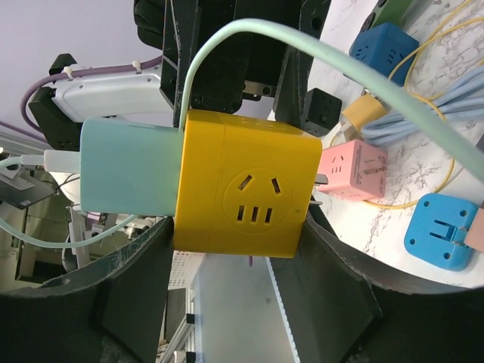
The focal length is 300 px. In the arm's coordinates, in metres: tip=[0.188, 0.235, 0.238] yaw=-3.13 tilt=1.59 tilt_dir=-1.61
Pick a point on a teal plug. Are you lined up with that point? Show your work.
Teal plug: pixel (130, 160)
Going straight down, the gripper lands at: (236, 223)
Offset right in the picture: about 0.012 m (measured in the arm's xy plane; from this camera angle, the point appears left of the landing spot)
Offset up in the picture: about 0.005 m
Picture right, in the arm's axes = (cos(yaw), sin(yaw)) = (cos(-3.13), sin(-3.13)) = (-1.000, -0.012)
Picture up, in the arm's axes = (-sin(yaw), cos(yaw)) = (0.012, -1.000)
Move = offset right * picture right + offset up * picture up = 0.012 * (-1.000, -0.012) + 0.005 * (0.012, -1.000) = (-0.012, -0.005) m
Goal = tip + move = (0.188, 0.235) + (-0.012, -0.005) = (0.176, 0.230) m
Distance to move = sqrt((-0.012)^2 + (-0.005)^2) = 0.013 m
Lined up (within 0.02 m)? 0.013 < 0.02, so yes
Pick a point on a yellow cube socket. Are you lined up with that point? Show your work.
Yellow cube socket: pixel (249, 169)
Going straight down, the gripper lands at: (236, 223)
Offset right in the picture: about 0.035 m
Offset up in the picture: about 0.000 m
Picture right, in the arm's axes = (cos(yaw), sin(yaw)) = (cos(-3.13), sin(-3.13)) = (-1.000, -0.012)
Picture up, in the arm's axes = (-sin(yaw), cos(yaw)) = (0.012, -1.000)
Move = offset right * picture right + offset up * picture up = 0.035 * (-1.000, -0.012) + 0.000 * (0.012, -1.000) = (-0.035, 0.000) m
Goal = tip + move = (0.188, 0.235) + (-0.035, 0.000) = (0.153, 0.235) m
Distance to move = sqrt((-0.035)^2 + 0.000^2) = 0.035 m
Lined up (within 0.02 m)? 0.035 >= 0.02, so no
